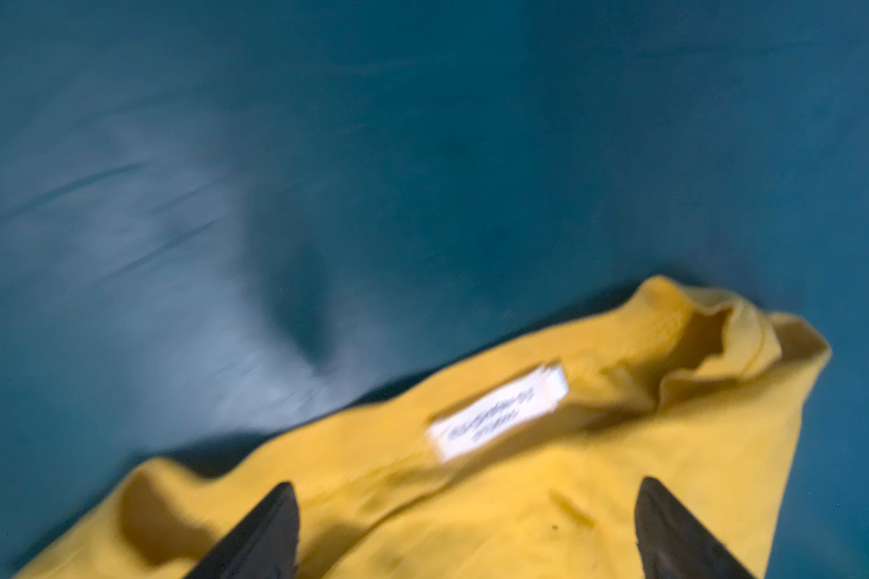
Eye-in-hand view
In the image, the sideways direction away from the white label for the gripper is left.
from the camera's view, the mustard-yellow t-shirt at <691, 373> is, relative to the white label, on the right.
